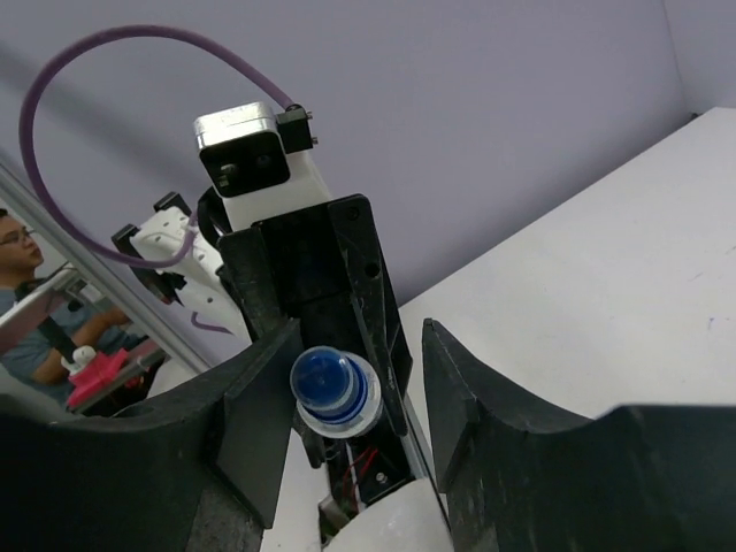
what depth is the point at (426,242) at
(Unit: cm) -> 83.4 cm
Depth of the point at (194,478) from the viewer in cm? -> 6.5 cm
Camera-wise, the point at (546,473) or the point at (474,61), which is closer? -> the point at (546,473)
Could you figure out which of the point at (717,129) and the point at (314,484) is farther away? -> the point at (717,129)
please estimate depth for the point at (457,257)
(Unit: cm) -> 85.7 cm
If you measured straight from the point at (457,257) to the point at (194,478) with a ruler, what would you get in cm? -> 81.4 cm
